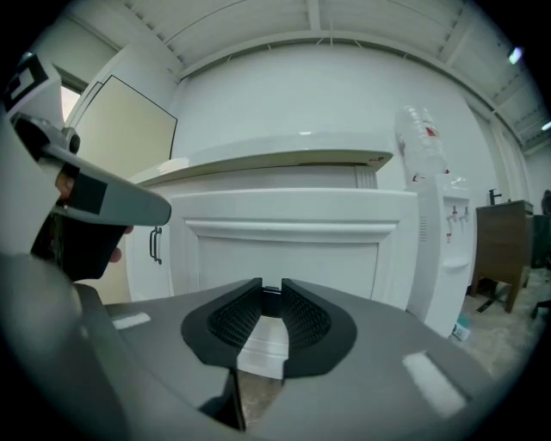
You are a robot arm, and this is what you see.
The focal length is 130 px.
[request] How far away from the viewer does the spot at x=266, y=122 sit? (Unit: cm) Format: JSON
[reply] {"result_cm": 82.9}
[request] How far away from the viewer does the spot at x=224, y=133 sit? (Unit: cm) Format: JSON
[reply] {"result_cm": 90.8}
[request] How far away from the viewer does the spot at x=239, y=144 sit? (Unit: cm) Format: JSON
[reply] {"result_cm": 26.3}
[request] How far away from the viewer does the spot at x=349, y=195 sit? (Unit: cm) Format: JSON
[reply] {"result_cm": 11.5}
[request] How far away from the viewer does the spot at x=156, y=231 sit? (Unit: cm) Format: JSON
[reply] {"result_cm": 34.3}
